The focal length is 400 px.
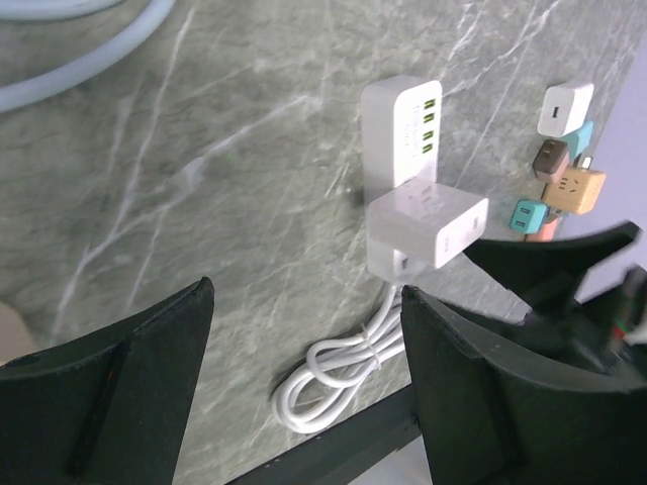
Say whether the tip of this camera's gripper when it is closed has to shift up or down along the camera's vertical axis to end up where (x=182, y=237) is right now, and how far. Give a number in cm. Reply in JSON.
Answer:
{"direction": "up", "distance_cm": 2.2}

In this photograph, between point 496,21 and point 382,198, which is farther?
point 496,21

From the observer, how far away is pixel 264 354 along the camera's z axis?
0.297 m

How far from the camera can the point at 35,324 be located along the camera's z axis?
7.15 inches

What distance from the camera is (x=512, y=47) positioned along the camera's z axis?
36.4 centimetres

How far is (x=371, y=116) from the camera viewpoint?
26.1 cm

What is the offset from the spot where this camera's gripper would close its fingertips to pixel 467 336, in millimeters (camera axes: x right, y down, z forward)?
(41, 4, -55)

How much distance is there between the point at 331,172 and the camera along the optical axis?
27.0cm

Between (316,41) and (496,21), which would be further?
(496,21)

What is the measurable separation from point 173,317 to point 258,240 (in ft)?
0.469

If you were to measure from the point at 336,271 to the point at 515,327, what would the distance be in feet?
0.444

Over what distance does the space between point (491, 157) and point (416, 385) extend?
1.176ft

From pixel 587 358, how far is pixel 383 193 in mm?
157

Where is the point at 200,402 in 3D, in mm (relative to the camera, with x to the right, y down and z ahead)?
(-84, 109, 272)

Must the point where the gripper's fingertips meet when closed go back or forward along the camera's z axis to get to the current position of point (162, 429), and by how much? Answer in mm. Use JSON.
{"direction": "back", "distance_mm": 45}

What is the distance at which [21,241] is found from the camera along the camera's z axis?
6.51 inches

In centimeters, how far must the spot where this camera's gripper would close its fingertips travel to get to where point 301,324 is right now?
17.0

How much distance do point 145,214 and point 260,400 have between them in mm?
188

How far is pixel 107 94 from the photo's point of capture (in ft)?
0.544

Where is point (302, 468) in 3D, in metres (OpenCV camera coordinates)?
(-0.020, 0.227, 0.400)

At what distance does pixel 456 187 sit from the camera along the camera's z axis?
1.290 ft

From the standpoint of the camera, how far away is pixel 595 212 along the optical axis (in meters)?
0.689

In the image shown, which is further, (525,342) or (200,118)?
(525,342)

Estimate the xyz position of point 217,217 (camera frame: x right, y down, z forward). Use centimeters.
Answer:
(-5.9, -1.6, 22.5)

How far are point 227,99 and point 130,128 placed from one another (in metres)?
0.051

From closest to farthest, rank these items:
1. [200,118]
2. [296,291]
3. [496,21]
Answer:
[200,118] < [296,291] < [496,21]

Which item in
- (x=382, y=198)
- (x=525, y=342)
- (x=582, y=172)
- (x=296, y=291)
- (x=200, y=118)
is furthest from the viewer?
(x=582, y=172)
